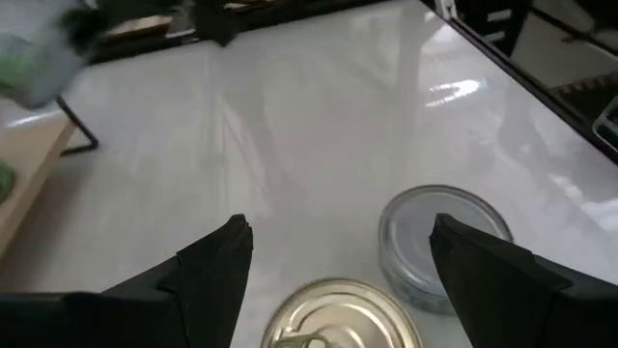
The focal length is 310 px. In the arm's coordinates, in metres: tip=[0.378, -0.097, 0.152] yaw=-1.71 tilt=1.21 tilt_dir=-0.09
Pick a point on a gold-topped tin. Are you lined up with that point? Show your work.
Gold-topped tin: pixel (338, 314)
Going straight down, the gripper lands at: (353, 335)
Gap right in the picture ≈ -0.007 m
Gap up in the picture ≈ 0.011 m
Picture right, in the arm's axes = (cos(yaw), sin(yaw)) = (cos(-1.71), sin(-1.71)) = (-0.139, -0.990)
Picture up, in the arm's axes = (-sin(yaw), cos(yaw)) = (0.990, -0.139)
Move = gap right × picture right + gap up × picture up = -0.007 × (-0.139, -0.990) + 0.011 × (0.990, -0.139) = (0.012, 0.005) m
Goal = tip + move = (0.378, -0.097) + (0.012, 0.005) = (0.390, -0.092) m
Length of the move = √(0.012² + 0.005²) = 0.013 m
Lined up (within 0.02 m)? 0.013 < 0.02, so yes
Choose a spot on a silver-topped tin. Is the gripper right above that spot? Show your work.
Silver-topped tin: pixel (413, 226)
Going straight down, the gripper lands at: (353, 335)
Gap right in the picture ≈ 0.049 m
Gap up in the picture ≈ 0.070 m
Picture right, in the arm's axes = (cos(yaw), sin(yaw)) = (cos(-1.71), sin(-1.71)) = (-0.139, -0.990)
Picture up, in the arm's axes = (-sin(yaw), cos(yaw)) = (0.990, -0.139)
Move = gap right × picture right + gap up × picture up = 0.049 × (-0.139, -0.990) + 0.070 × (0.990, -0.139) = (0.062, -0.058) m
Goal = tip + move = (0.378, -0.097) + (0.062, -0.058) = (0.440, -0.155) m
Length of the move = √(0.062² + (-0.058)²) = 0.085 m
Lined up (within 0.02 m)? 0.085 ≥ 0.02, so no
